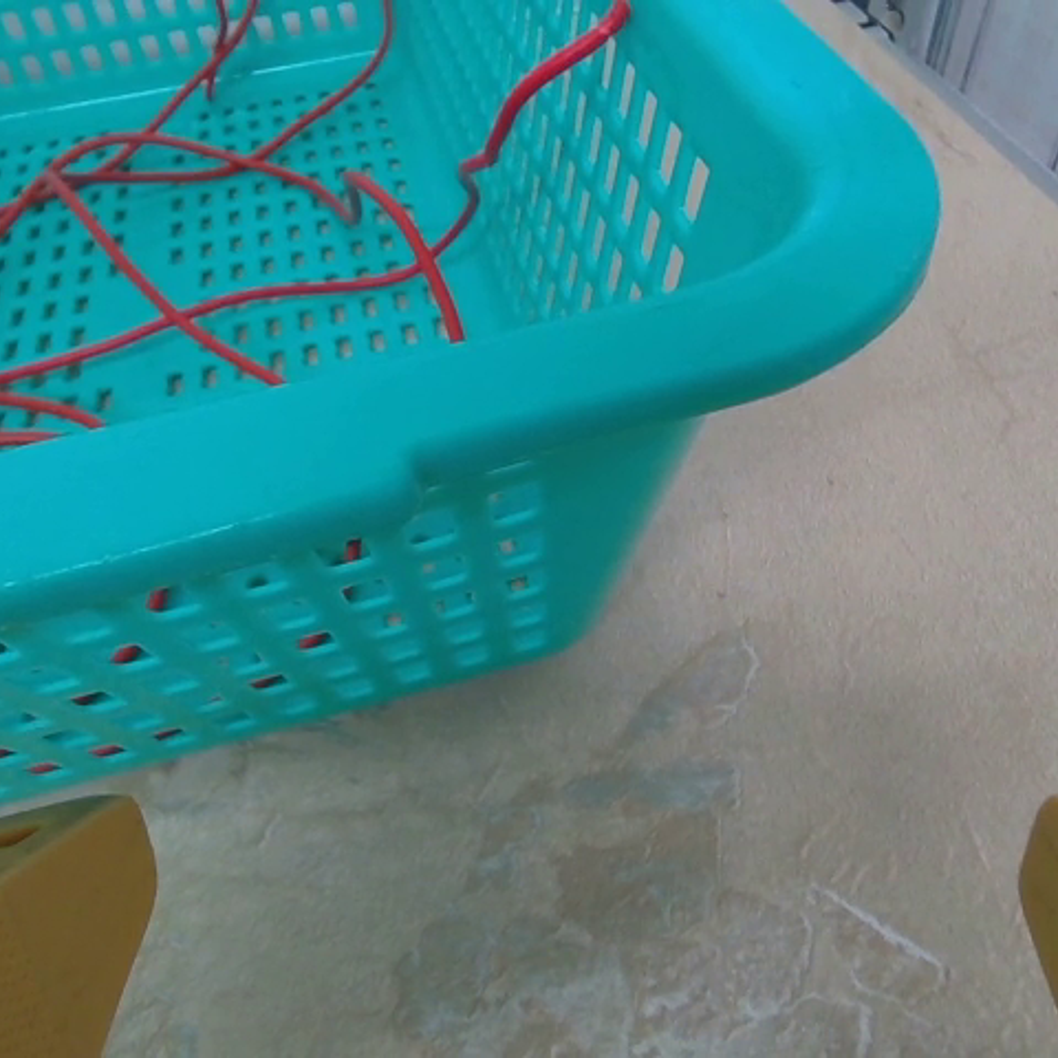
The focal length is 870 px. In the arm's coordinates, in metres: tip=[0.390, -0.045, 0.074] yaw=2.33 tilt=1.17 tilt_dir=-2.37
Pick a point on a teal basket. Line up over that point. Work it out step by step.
Teal basket: pixel (245, 560)
Where the gripper would land: (597, 976)
Gap right in the picture ≈ -0.026 m
Gap up in the picture ≈ 0.008 m
Picture right, in the arm's axes = (cos(yaw), sin(yaw)) = (cos(2.33), sin(2.33)) = (-0.688, 0.725)
Picture up, in the arm's axes = (-sin(yaw), cos(yaw)) = (-0.725, -0.688)
Move = gap right × picture right + gap up × picture up = -0.026 × (-0.688, 0.725) + 0.008 × (-0.725, -0.688) = (0.012, -0.024) m
Goal = tip + move = (0.390, -0.045) + (0.012, -0.024) = (0.402, -0.069) m
Length of the move = √(0.012² + (-0.024)²) = 0.027 m
Already lined up (within 0.02 m)? 0.027 ≥ 0.02, so no
